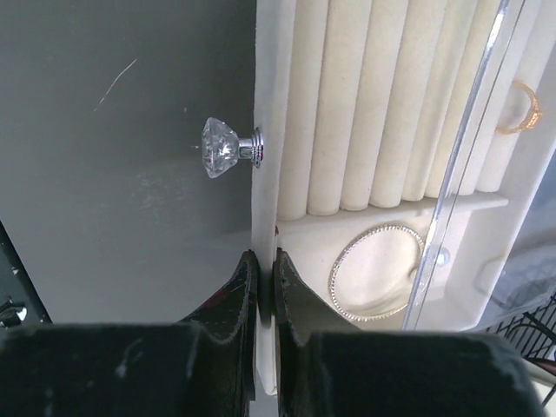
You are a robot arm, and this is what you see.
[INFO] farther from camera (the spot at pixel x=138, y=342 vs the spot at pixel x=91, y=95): The spot at pixel x=91, y=95.
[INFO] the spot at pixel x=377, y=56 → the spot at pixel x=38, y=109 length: 0.16 m.
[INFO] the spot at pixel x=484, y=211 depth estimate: 0.23 m.
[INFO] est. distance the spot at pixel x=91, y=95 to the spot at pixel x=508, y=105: 0.23 m.
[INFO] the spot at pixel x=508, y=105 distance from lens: 0.20 m.
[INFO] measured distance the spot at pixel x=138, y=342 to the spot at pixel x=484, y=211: 0.25 m.
